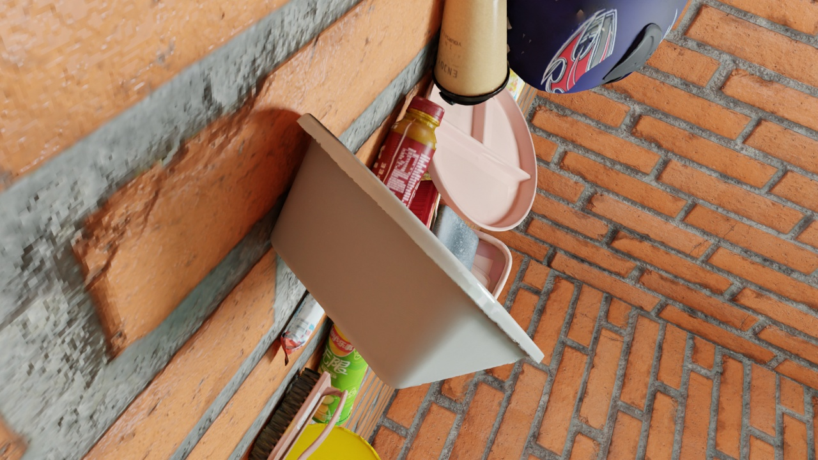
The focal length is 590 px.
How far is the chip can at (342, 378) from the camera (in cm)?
84.5
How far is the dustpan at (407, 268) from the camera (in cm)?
45.7
